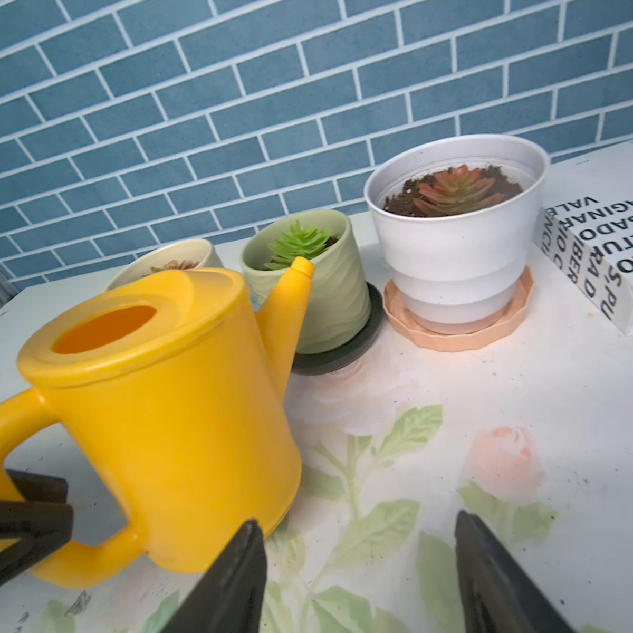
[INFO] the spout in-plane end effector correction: Left: 0.041 metres, up: 0.005 metres
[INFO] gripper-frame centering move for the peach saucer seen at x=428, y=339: Right: 0.065 metres, down: 0.058 metres
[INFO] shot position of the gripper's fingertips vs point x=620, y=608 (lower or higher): Higher
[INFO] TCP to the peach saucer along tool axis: 0.211 metres
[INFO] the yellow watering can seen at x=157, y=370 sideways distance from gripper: Left: 0.073 metres
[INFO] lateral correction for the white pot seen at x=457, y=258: Right
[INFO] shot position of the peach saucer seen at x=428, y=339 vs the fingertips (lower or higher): Higher
